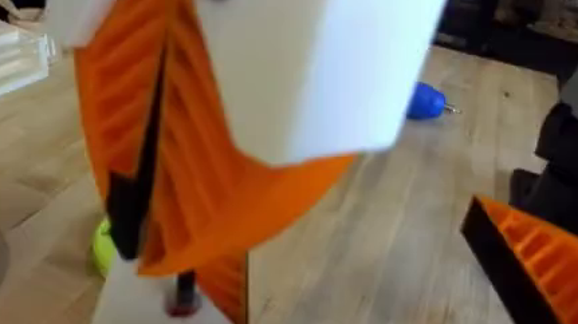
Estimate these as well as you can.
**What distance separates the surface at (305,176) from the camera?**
9.3 centimetres

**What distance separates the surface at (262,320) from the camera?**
34.6 centimetres

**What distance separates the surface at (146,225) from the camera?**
12.0 centimetres

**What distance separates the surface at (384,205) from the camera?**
49.2 centimetres

